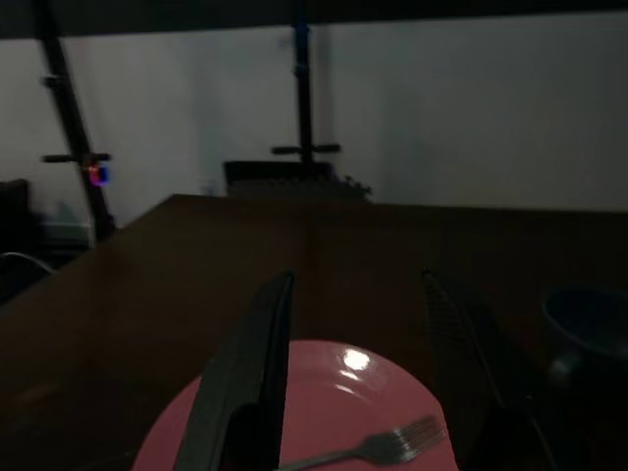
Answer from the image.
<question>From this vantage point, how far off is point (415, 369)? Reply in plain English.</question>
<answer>Along the camera's viewing axis, point (415, 369) is 33.4 cm out.</answer>
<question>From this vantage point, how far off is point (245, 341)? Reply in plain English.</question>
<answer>Along the camera's viewing axis, point (245, 341) is 7.7 cm out.</answer>
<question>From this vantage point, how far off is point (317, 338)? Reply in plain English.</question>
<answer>Along the camera's viewing axis, point (317, 338) is 37.5 cm out.</answer>
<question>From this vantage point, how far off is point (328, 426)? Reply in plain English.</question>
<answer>Along the camera's viewing axis, point (328, 426) is 28.4 cm out.</answer>
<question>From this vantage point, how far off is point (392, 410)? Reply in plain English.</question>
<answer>Along the camera's viewing axis, point (392, 410) is 29.1 cm out.</answer>
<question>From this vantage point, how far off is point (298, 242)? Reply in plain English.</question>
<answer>Along the camera's viewing axis, point (298, 242) is 56.4 cm out.</answer>
